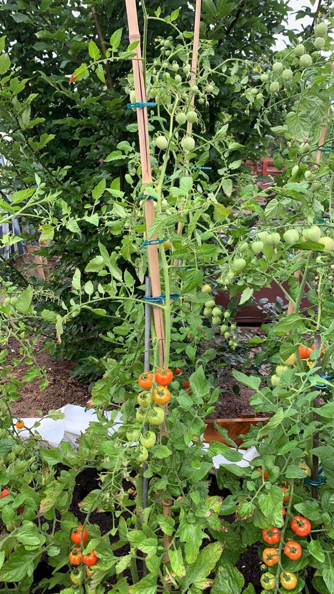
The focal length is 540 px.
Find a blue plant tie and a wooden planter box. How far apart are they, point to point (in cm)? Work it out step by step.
Blue plant tie: at (161, 297), depth ≈ 89.1 cm
Wooden planter box: at (231, 428), depth ≈ 143.3 cm
Gap across the image ≈ 38.9 cm
Depth gap = 143.3 - 89.1 = 54.2 cm
Total distance = sqrt(gap across the image^2 + depth gap^2) = sqrt(38.9^2 + 54.2^2) = 66.7 cm
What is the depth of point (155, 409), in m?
0.836
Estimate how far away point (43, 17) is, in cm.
149.3
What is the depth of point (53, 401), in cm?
189.9
